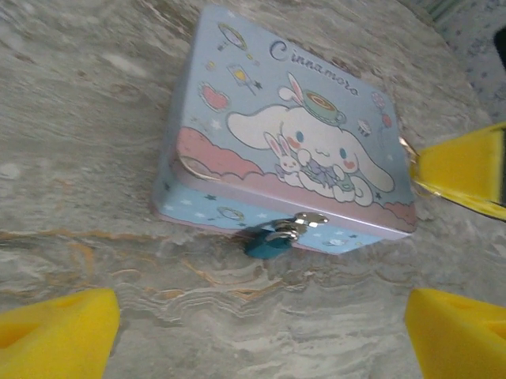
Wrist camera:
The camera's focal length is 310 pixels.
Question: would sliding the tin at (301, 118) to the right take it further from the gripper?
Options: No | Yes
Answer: Yes

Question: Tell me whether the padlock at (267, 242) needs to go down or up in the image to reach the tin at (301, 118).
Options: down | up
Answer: up

